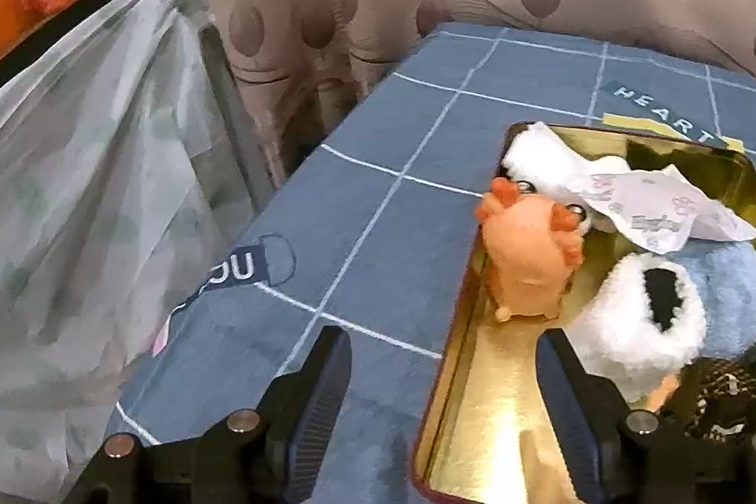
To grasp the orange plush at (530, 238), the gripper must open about 4.6 cm.
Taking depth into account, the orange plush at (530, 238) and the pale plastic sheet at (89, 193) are 60.0 cm apart.
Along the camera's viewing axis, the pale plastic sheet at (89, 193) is 47.0 cm out.
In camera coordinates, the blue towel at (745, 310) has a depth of 17.8 cm.
